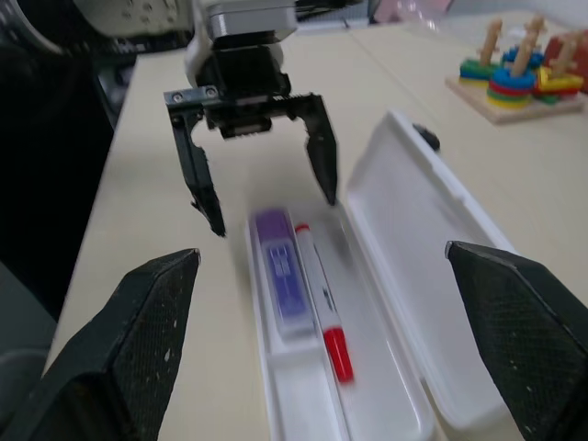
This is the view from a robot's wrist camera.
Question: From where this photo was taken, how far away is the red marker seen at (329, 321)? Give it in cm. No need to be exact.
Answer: Its depth is about 25 cm.

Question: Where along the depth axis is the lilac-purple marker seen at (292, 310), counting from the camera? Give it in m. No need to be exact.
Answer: Maybe 0.25 m.

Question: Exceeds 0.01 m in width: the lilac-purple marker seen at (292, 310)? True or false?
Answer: true

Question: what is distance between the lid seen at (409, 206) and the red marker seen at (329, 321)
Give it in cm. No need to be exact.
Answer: It's about 9 cm.

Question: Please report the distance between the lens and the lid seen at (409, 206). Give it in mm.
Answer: That's 235 mm.

